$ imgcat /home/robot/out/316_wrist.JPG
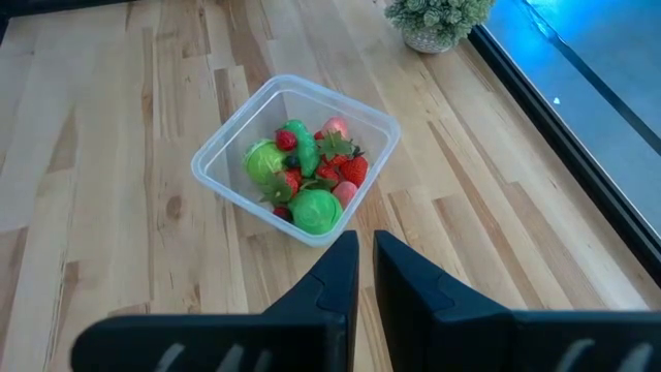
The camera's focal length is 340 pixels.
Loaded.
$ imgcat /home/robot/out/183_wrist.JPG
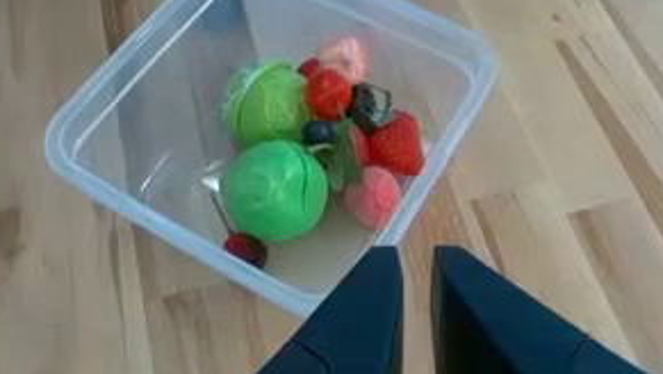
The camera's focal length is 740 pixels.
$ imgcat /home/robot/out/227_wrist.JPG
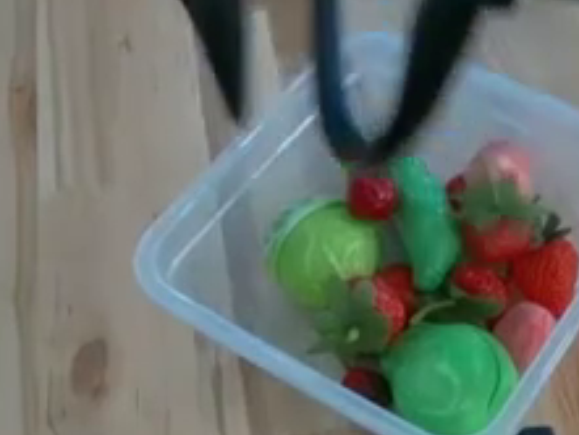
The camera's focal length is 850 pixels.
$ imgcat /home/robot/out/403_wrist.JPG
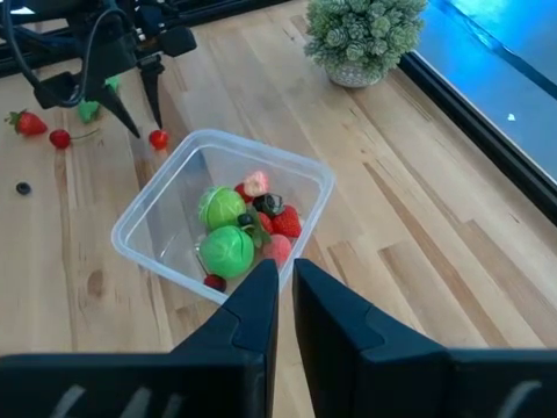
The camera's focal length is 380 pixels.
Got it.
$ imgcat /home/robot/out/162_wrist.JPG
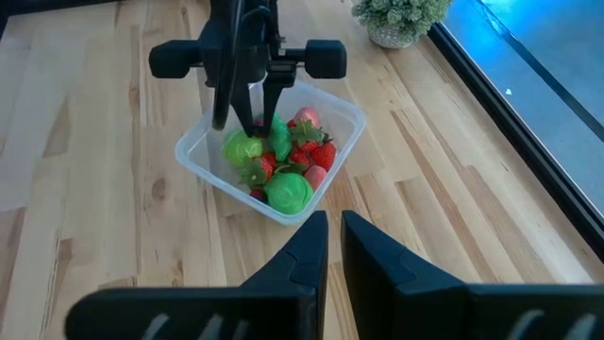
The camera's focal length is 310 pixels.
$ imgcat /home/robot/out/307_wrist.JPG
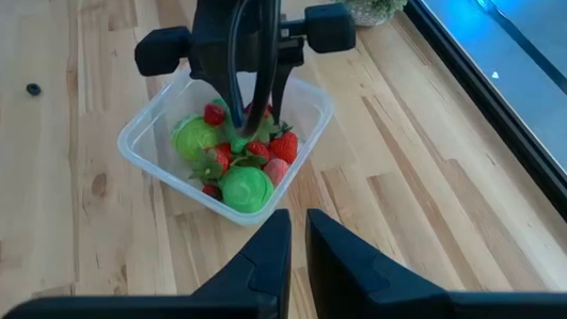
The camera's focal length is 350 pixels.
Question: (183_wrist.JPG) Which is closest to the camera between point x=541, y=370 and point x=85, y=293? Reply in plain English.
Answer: Point x=541, y=370 is nearer.

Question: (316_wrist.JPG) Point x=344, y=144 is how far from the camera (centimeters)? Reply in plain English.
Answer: The camera is 38.5 centimeters from point x=344, y=144.

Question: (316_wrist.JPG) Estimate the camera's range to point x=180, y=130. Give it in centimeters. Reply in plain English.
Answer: Looks like 45.1 centimeters.

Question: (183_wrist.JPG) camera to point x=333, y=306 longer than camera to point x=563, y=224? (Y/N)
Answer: N

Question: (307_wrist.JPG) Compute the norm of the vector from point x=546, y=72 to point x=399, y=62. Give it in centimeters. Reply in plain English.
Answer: Best guess: 177.1 centimeters.

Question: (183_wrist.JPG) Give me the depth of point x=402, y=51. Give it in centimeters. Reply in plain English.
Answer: 44.4 centimeters.

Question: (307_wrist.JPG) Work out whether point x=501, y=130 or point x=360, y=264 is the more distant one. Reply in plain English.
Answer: Farther: point x=501, y=130

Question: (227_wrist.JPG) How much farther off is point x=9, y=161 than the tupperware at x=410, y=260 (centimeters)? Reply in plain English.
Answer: The gap is 12.2 centimeters.

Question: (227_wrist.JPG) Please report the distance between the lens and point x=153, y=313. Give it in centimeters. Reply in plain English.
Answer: Point x=153, y=313 sits about 42.9 centimeters away.

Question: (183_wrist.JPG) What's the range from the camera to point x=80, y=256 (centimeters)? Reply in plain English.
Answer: Depth: 39.1 centimeters.

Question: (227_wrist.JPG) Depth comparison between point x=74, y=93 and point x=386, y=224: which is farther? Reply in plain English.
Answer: Point x=74, y=93, it's more distant.

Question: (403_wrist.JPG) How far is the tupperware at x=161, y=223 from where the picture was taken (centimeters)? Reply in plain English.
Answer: Estimated at 42.7 centimeters.

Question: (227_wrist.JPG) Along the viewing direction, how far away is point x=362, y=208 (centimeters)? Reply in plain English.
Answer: It's about 39.5 centimeters away.

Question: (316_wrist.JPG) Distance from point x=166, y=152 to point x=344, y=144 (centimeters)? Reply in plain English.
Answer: 23.1 centimeters or so.

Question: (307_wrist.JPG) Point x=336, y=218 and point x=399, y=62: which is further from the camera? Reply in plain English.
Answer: Point x=399, y=62 sits farther back.

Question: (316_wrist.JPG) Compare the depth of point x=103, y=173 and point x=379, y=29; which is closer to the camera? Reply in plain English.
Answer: Point x=103, y=173 is closer to the camera.

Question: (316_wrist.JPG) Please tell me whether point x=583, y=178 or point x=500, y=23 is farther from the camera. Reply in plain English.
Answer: Point x=500, y=23 is more distant.

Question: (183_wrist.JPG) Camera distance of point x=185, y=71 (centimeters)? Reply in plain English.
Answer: Depth: 44.9 centimeters.

